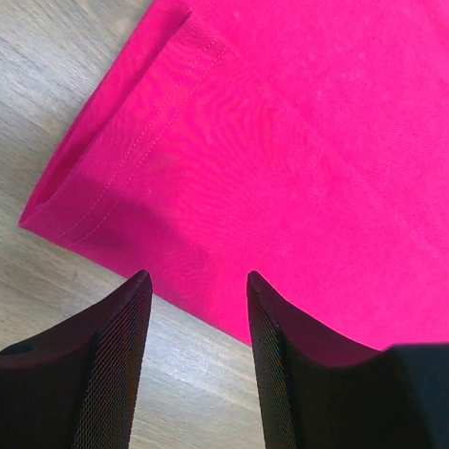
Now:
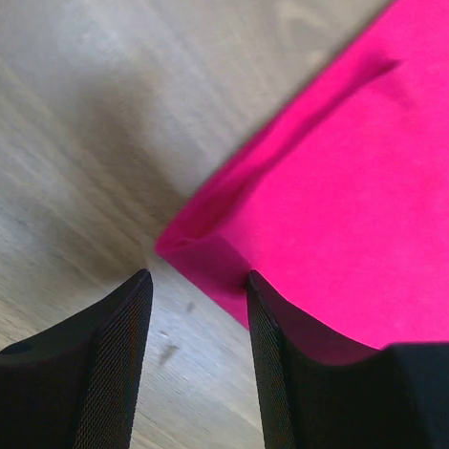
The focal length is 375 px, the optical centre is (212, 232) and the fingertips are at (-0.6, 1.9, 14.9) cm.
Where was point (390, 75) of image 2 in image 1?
[190, 27]
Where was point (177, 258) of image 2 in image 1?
[39, 222]
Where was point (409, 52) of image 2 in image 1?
[204, 4]
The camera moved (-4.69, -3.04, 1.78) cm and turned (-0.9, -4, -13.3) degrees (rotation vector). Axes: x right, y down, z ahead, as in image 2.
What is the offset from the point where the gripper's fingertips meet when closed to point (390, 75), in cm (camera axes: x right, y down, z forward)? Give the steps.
Match in image 1: (190, 27)
Lens distortion: small
Without the rotation = (190, 27) rotated by (0.9, 4, 13.3) degrees = (265, 22)
Disparity in x = 265 − 390 = -125 px
Pixels from centre = 265 − 212 = 53 px
Depth = (focal length × move right − pixels from centre × move ahead) / disparity = (375 × (-4.69) − 53 × 1.78) / (-125) = (-1758.75 − 94.34) / (-125) = -1853.09 / (-125) = 14.8 cm
Right of the camera = (x − centre x) × depth / focal length = (390 − 212) × 14.8 / 375 = 7.0 cm
Down from the camera = (y − centre y) × depth / focal length = (75 − 232) × 14.8 / 375 = -6.2 cm
From the fingertips = (right, down, depth) − fingertips = (7.0, -6.2, 14.8) − (-0.6, 1.9, 14.9) = (7.6, -8.1, -0.1) cm
Would closing now pinch that exact spot? no
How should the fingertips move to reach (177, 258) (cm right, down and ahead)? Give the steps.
Match in image 1: (39, 222)
Lens distortion: small
Without the rotation = (39, 222) rotated by (0.9, 4, 13.3) degrees = (77, 181)
Disparity in x = 77 − 177 = -100 px
Pixels from centre = 77 − 212 = -135 px
Depth = (focal length × move right − pixels from centre × move ahead) / disparity = (375 × (-4.69) − (-135) × 1.78) / (-100) = (-1758.75 − (-240.3)) / (-100) = -1518.45 / (-100) = 15.2 cm
Right of the camera = (x − centre x) × depth / focal length = (177 − 212) × 15.2 / 375 = -1.4 cm
Down from the camera = (y − centre y) × depth / focal length = (258 − 232) × 15.2 / 375 = 1.1 cm
From the fingertips = (right, down, depth) − fingertips = (-1.4, 1.1, 15.2) − (-0.6, 1.9, 14.9) = (-0.8, -0.8, 0.3) cm
Would closing now pinch that exact spot? maybe
